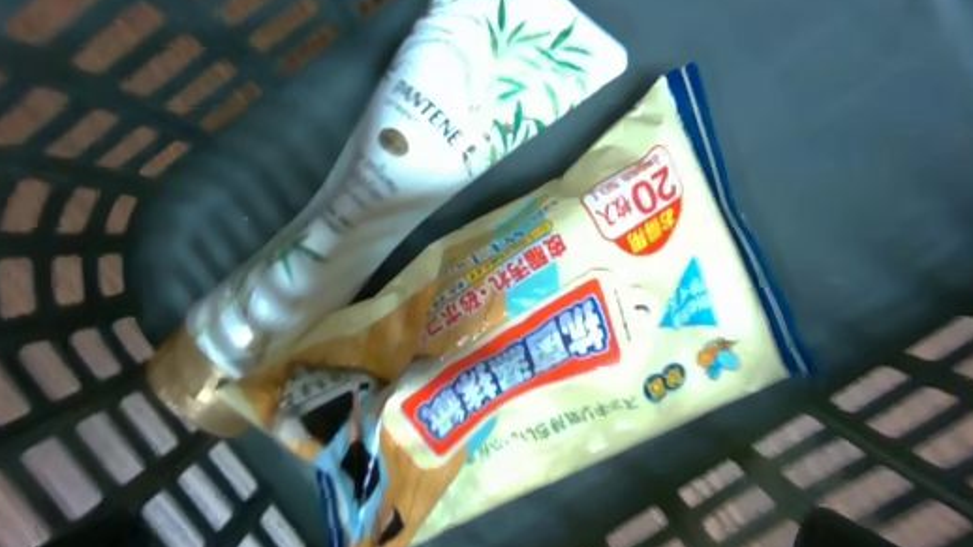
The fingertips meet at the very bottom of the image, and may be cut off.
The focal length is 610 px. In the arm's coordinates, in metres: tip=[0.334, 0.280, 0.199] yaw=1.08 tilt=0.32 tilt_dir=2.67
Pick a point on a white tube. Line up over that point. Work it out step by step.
White tube: pixel (402, 156)
Going straight down, the gripper lands at: (461, 366)
Offset right in the image ≈ -0.021 m
Offset up in the image ≈ 0.075 m
Image right, in the arm's axes = (cos(yaw), sin(yaw)) = (cos(1.08), sin(1.08)) = (0.471, 0.882)
Image up, in the arm's axes = (-sin(yaw), cos(yaw)) = (-0.882, 0.471)
Move = offset right × image right + offset up × image up = -0.021 × (0.471, 0.882) + 0.075 × (-0.882, 0.471) = (-0.076, 0.017) m
Target = tip + move = (0.334, 0.280) + (-0.076, 0.017) = (0.258, 0.297) m
Distance to move = √((-0.076)² + 0.017²) = 0.078 m
Lined up before moving (within 0.02 m)? 0.078 ≥ 0.02, so no
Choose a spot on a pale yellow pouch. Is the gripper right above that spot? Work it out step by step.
Pale yellow pouch: pixel (553, 344)
Going straight down, the gripper lands at: (461, 366)
Offset right in the image ≈ 0.035 m
Offset up in the image ≈ 0.006 m
Image right, in the arm's axes = (cos(yaw), sin(yaw)) = (cos(1.08), sin(1.08)) = (0.471, 0.882)
Image up, in the arm's axes = (-sin(yaw), cos(yaw)) = (-0.882, 0.471)
Move = offset right × image right + offset up × image up = 0.035 × (0.471, 0.882) + 0.006 × (-0.882, 0.471) = (0.011, 0.034) m
Target = tip + move = (0.334, 0.280) + (0.011, 0.034) = (0.345, 0.314) m
Distance to move = √(0.011² + 0.034²) = 0.036 m
Lined up (within 0.02 m)? 0.036 ≥ 0.02, so no
